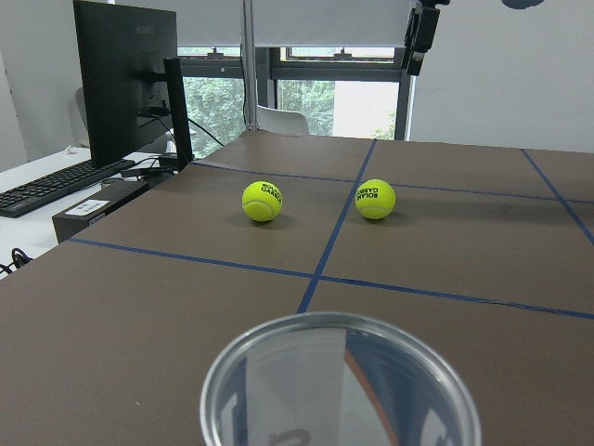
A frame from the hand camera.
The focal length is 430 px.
Query: Is the measured width of the ball located at (x=261, y=199) below 10 cm?
[a] No
[b] Yes
Result: b
Query: If the robot picked up the ball located at (x=261, y=199) and carried it over to the monitor located at (x=131, y=70), would it move up or down in the image?
[a] up
[b] down
Result: a
Query: Horizontal direction for moving the ball located at (x=261, y=199) to the monitor located at (x=131, y=70)? (left/right)
[a] right
[b] left
Result: b
